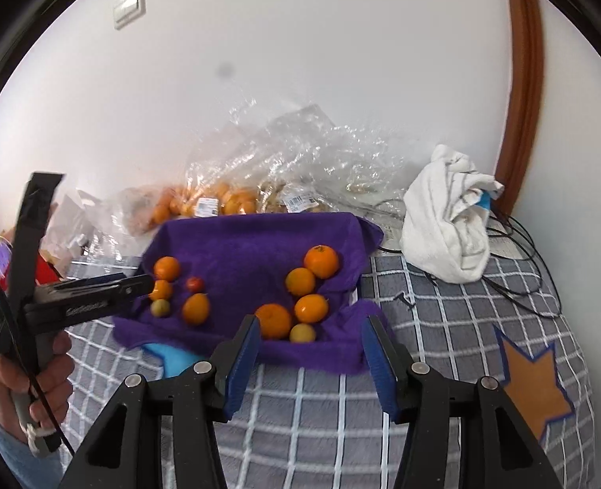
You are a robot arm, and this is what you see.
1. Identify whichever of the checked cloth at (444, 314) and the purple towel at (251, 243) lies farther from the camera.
purple towel
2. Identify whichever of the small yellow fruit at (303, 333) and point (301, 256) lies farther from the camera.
point (301, 256)
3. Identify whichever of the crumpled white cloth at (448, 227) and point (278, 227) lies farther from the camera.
point (278, 227)
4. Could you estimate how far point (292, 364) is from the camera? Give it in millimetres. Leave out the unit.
227
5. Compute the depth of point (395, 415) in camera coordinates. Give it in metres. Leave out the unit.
0.06
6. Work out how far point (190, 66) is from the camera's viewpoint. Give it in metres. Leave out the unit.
0.35
